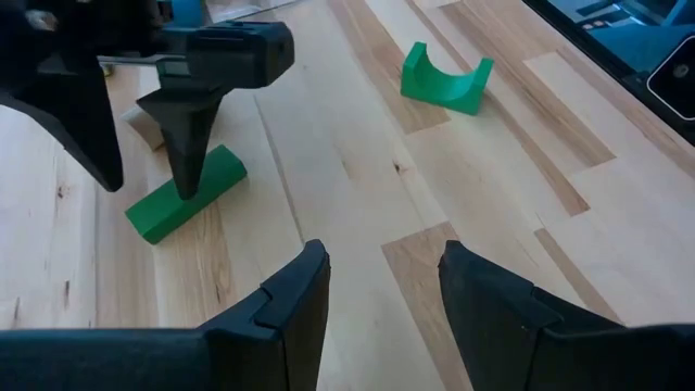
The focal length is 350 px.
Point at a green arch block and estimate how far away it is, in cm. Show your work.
Pixel: (444, 78)
Edge pixels: (403, 65), (484, 87)
Apparent size = sqrt((484 - 403)**2 + (87 - 65)**2) = 84 px
True size ~ 5.9 cm
Distance = focal length * true size / apparent size = 350 * 5.9 / 84 = 24.6 cm
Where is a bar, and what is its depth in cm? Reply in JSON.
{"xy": [160, 214], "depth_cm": 21.3}
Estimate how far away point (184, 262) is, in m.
0.210
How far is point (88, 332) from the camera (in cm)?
3.6
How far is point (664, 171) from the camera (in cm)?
23.1
